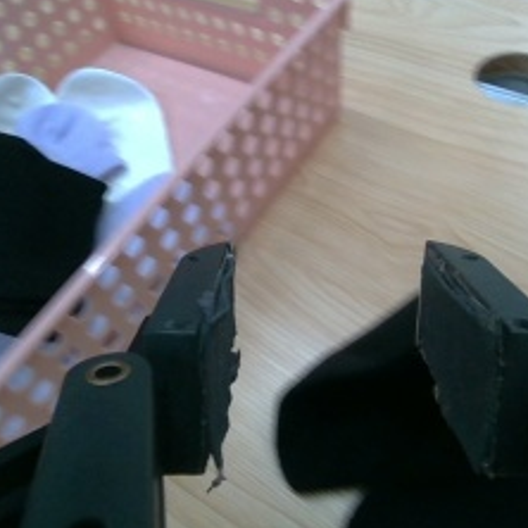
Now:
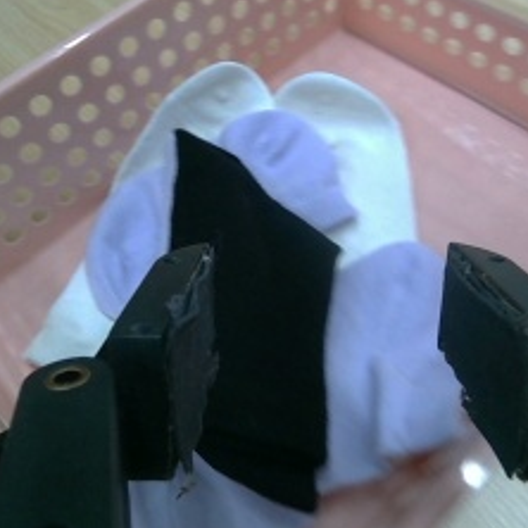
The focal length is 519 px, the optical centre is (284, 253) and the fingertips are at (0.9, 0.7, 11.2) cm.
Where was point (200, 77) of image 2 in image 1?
out of view
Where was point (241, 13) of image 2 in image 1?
[15, 35]
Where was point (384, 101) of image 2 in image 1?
[141, 82]
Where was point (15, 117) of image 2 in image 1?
out of view
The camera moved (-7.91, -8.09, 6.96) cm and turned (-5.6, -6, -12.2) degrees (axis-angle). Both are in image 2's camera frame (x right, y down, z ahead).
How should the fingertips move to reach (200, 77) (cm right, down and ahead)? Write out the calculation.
Match in image 1: out of view, so can't triangulate
Depth ~ 25.2 cm
Right of the camera = (x - centre x) * depth / focal length = (200 - 284) * 25.2 / 519 = -4.1 cm
Down from the camera = (y - centre y) * depth / focal length = (77 - 253) * 25.2 / 519 = -8.5 cm
From the fingertips = (right, down, depth) - fingertips = (-4.1, -8.5, 25.2) - (0.9, 0.7, 11.2) = (-5.0, -9.2, 14.0) cm
Between the fingers? no
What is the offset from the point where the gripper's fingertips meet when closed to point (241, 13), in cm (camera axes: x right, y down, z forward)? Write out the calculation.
Match in image 1: (15, 35)
Lens distortion: small
Corrected for the turn = (15, 35) rotated by (5.6, 6, 12.2) degrees = (125, -64)
Disparity in x = 125 - 241 = -116 px
Pixels from centre = 125 - 284 = -159 px
Depth = (focal length * move right - pixels from centre * move ahead) / disparity = (519 * (-7.91) - (-159) * 6.96) / (-116) = (-4105.29 - (-1106.64)) / (-116) = -2998.65 / (-116) = 25.9 cm
Right of the camera = (x - centre x) * depth / focal length = (241 - 284) * 25.9 / 519 = -2.1 cm
Down from the camera = (y - centre y) * depth / focal length = (13 - 253) * 25.9 / 519 = -12.0 cm
From the fingertips = (right, down, depth) - fingertips = (-2.1, -12.0, 25.9) - (0.9, 0.7, 11.2) = (-3.0, -12.7, 14.7) cm
Between the fingers? no
